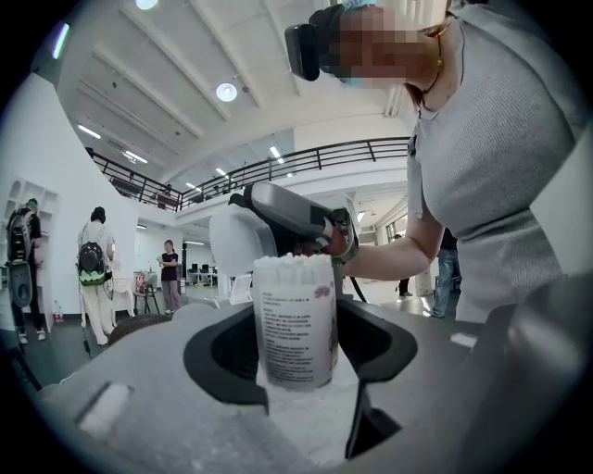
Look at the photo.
Q: Give me the depth of point <358, 146>. In m, please. Return JSON.
A: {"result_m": 2.97}
Q: Point <346, 166> is how far from point <358, 146> in m? Return JSON.
A: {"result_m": 0.90}
Q: I need to know which of point <195, 219> and point <373, 175> is farther from the camera. Return JSON.
A: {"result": "point <195, 219>"}
Q: Depth to point <365, 141>, please. In m, please. Return JSON.
A: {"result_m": 2.81}
Q: Find the depth of point <346, 166>. In m, please. Return JSON.
A: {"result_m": 2.69}
Q: Tell me the distance from the viewpoint to point <301, 161>. In m, please. Return JSON.
A: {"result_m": 3.27}
Q: Estimate, in the real 3D scene, the distance from point <301, 161> to point <339, 181>. In m, please. Return JSON.
A: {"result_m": 1.20}
Q: What's the depth to point <339, 181> in m? Return JSON.
A: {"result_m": 2.72}
